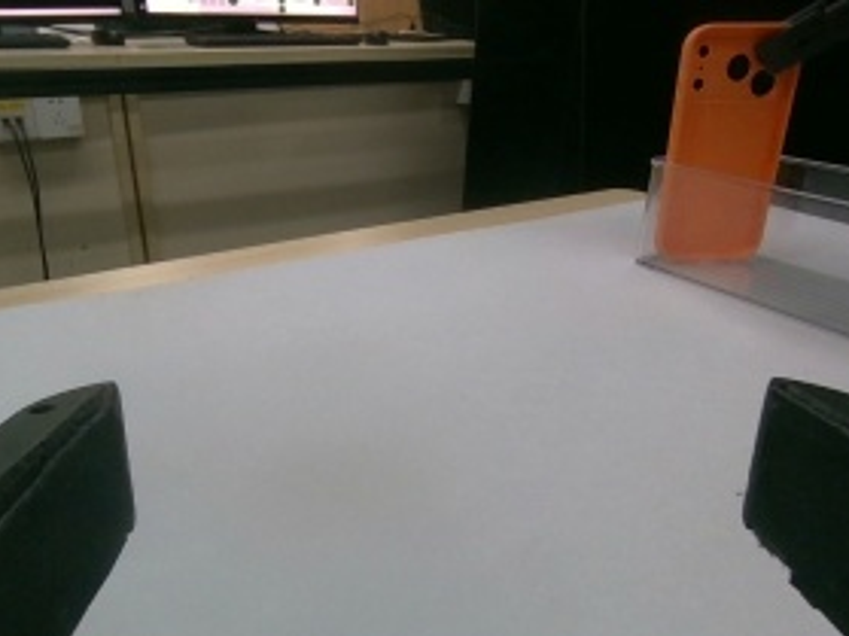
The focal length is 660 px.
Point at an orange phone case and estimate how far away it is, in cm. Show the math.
Location: (731, 108)
Endpoints: (672, 134), (780, 150)
Span in pixels = √((780 − 672)² + (150 − 134)²) = 109 px
Real span ≈ 7.4 cm
Distance from the camera = focal length × real span ÷ span in pixels = 660 × 7.4 ÷ 109 = 44.8 cm
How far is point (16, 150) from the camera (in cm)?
129.1
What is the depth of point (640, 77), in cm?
138.2
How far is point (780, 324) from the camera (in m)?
0.39
